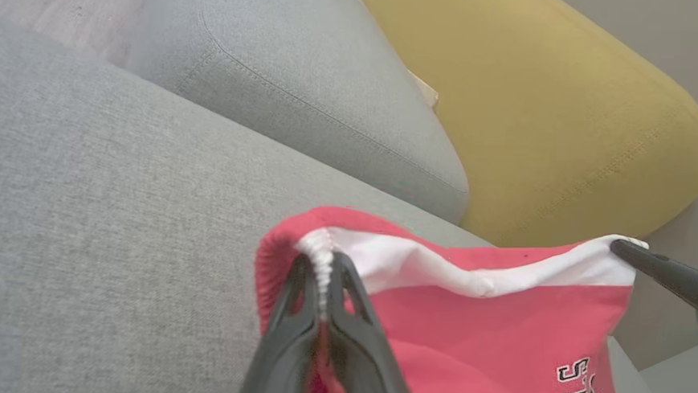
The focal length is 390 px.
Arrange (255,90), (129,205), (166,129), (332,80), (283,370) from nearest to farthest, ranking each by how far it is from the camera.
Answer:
(283,370) < (129,205) < (166,129) < (255,90) < (332,80)

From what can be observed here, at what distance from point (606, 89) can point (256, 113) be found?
0.59 meters

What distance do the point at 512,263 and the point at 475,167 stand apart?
604 mm

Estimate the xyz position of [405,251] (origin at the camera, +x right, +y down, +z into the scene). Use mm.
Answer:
(20, 20, 141)

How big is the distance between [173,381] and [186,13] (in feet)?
1.59

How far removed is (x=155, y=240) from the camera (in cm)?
15.4

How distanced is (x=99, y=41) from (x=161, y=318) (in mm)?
961

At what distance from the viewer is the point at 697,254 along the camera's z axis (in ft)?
2.49

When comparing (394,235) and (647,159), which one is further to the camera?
(647,159)

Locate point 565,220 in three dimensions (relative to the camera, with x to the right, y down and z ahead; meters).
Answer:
(0.377, 0.043, 0.708)

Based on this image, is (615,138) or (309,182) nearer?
(309,182)

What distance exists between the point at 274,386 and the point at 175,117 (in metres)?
0.21

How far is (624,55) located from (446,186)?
397 millimetres

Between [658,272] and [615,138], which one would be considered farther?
[615,138]

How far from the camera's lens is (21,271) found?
11.3 cm

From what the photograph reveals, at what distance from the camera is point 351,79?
58.5 centimetres

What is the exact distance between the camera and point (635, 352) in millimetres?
769

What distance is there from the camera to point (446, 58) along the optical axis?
1012 millimetres

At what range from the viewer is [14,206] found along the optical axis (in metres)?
0.13

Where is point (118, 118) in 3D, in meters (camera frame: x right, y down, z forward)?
(-0.117, -0.040, 0.194)

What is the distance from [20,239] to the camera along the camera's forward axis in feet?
0.39

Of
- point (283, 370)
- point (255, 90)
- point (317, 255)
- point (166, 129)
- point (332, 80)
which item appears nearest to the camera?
point (283, 370)

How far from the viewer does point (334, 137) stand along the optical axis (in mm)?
531
